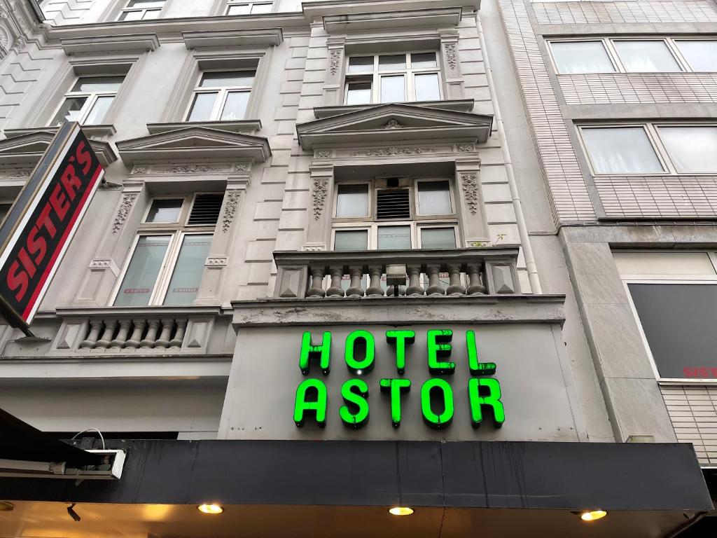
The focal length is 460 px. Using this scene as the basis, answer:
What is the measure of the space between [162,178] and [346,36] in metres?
6.16

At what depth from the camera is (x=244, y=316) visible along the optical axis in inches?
253

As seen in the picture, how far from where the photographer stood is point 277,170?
9.68 metres

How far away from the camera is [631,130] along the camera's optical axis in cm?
990

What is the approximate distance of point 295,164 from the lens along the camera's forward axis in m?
9.55

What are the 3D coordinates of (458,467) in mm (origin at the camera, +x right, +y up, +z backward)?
(1016, -2022, -4734)

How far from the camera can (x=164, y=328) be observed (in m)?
7.34

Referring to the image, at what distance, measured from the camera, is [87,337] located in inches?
294

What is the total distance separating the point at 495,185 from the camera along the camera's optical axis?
8.65m

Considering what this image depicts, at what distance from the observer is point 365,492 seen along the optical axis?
184 inches

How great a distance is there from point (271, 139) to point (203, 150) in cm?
146

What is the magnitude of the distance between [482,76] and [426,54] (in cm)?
198

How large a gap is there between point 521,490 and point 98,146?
10052 mm

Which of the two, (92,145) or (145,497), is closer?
(145,497)

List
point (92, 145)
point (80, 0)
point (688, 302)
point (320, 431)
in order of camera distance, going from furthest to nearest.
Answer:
point (80, 0)
point (92, 145)
point (688, 302)
point (320, 431)

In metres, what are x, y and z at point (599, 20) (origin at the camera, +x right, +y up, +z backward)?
(6.35, 6.54, -12.24)

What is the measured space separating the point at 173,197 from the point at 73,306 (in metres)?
3.19

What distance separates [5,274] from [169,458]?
3.94 m

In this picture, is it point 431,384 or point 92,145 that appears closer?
point 431,384

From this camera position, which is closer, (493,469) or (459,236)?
(493,469)

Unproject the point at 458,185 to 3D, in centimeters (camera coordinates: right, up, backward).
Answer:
(189, 158, -876)

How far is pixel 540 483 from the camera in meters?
4.62

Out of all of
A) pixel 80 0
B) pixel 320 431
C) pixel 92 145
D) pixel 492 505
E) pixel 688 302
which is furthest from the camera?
pixel 80 0
